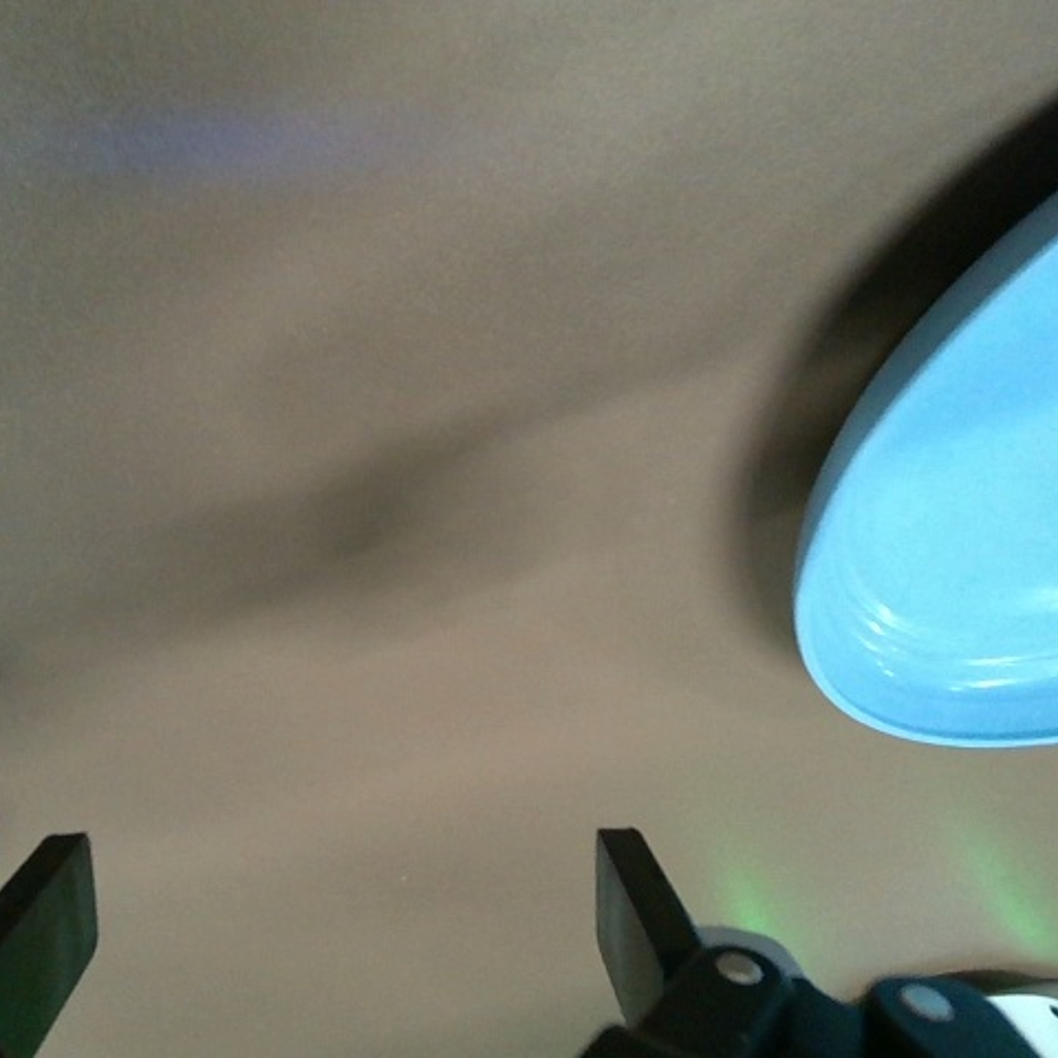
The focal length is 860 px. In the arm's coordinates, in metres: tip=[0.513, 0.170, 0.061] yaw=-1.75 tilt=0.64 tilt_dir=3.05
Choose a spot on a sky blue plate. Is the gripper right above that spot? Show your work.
Sky blue plate: at (973, 576)
Spot straight below the gripper: (339, 594)
Offset right in the image ~ 0.167 m
Offset up in the image ~ -0.006 m (measured parallel to the ground, though from here the point appears above the landing spot)
Image right, in the arm's axes = (cos(yaw), sin(yaw)) = (cos(-1.75), sin(-1.75)) = (-0.178, -0.984)
Image up, in the arm's axes = (-sin(yaw), cos(yaw)) = (0.984, -0.178)
Move = offset right * image right + offset up * image up = 0.167 * (-0.178, -0.984) + (-0.006) * (0.984, -0.178) = (-0.036, -0.163) m
Goal = tip + move = (0.513, 0.170) + (-0.036, -0.163) = (0.477, 0.007) m
Length of the move = sqrt((-0.036)**2 + (-0.163)**2) = 0.167 m
Lined up (within 0.02 m)? 0.167 >= 0.02, so no
